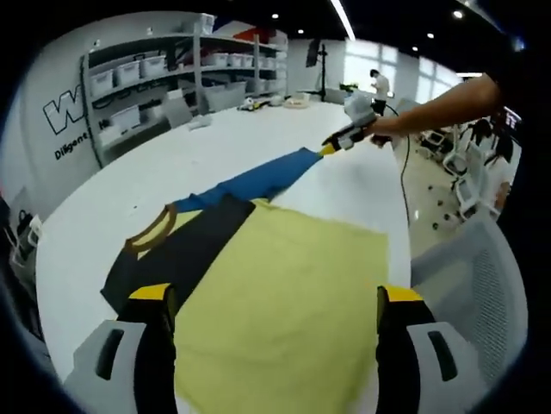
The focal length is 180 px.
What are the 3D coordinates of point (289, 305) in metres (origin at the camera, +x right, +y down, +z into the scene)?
(0.014, 0.126, 0.209)

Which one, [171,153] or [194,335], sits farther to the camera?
[171,153]

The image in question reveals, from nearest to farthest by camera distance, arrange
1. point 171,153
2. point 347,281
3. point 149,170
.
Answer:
point 347,281 < point 149,170 < point 171,153

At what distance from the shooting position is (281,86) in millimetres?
4102

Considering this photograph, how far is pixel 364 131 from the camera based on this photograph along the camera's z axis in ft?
1.285

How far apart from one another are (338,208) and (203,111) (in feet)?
8.180

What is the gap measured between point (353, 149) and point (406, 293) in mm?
622

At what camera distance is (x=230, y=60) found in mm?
2228

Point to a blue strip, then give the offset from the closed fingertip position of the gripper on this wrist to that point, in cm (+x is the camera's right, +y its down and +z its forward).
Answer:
(254, 181), offset (-5.5, -10.9, 30.1)

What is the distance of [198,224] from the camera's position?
314 millimetres

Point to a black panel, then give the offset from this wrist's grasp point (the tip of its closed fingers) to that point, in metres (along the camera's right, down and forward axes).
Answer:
(176,254), offset (-0.164, 0.028, 0.135)

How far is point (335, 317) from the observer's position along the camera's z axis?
19.3cm

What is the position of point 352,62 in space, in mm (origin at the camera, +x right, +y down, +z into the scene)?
(2143, -4187, 3773)

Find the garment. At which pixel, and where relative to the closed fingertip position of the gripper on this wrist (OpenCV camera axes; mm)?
(284, 285), offset (10, 55, 108)

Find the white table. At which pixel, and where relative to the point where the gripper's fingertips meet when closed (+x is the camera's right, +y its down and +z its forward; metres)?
(172, 164), offset (-0.349, -0.190, 0.397)

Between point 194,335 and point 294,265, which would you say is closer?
point 194,335

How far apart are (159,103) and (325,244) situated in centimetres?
296.3

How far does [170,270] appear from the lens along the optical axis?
236mm

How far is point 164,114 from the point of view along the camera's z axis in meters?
1.703

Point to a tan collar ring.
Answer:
(151, 231)

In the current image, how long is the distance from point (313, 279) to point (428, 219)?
1.943m

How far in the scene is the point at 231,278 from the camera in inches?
9.35
